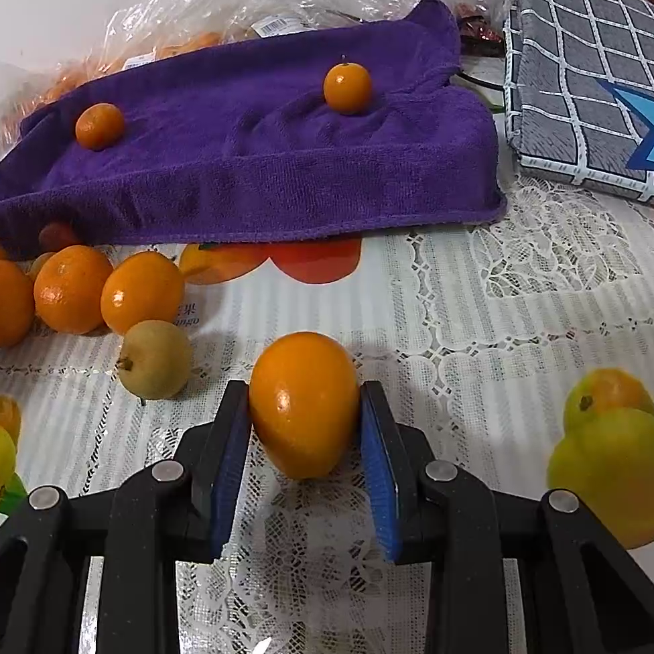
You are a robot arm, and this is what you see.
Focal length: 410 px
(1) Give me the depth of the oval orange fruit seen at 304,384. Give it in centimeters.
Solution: It's about 10 cm away.
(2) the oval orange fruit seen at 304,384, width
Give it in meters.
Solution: That'd be about 0.03 m.
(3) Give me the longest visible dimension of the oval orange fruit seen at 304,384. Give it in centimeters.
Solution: About 4 cm.
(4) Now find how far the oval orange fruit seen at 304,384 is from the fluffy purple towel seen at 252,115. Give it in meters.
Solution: Estimated: 0.21 m.
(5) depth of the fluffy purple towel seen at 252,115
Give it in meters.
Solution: The camera is 0.26 m from the fluffy purple towel seen at 252,115.
